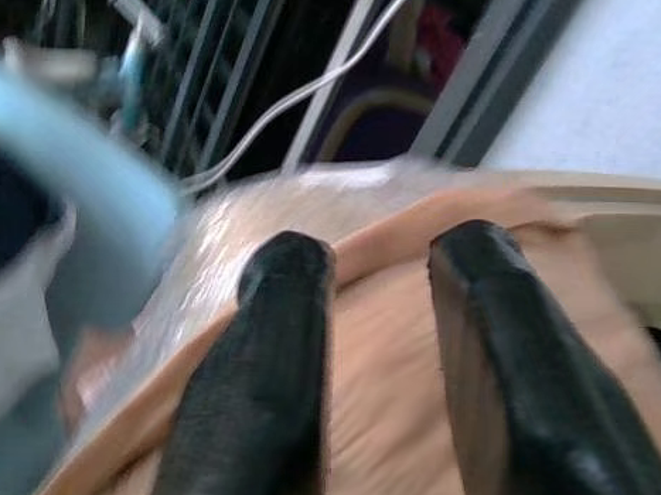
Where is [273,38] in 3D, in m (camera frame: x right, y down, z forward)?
(-0.119, -0.444, 1.204)

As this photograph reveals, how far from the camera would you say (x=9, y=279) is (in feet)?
1.331

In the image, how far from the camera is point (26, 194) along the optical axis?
1.382ft

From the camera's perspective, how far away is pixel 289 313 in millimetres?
72

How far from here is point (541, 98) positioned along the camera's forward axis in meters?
0.686

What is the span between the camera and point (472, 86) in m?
0.710

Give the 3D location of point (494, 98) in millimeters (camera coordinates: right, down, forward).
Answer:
(201, -183, 689)

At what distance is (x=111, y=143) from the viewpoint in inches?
20.29

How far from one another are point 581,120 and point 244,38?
2.573ft

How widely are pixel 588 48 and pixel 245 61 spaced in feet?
2.473

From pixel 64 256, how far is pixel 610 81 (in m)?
0.587

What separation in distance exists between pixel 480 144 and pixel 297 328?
697 millimetres

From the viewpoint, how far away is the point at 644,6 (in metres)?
0.590

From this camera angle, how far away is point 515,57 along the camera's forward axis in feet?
2.188

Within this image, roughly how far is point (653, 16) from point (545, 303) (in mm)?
651

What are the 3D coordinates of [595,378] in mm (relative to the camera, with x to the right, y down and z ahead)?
(29, 14, 64)

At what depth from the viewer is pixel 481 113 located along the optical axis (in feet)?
2.307
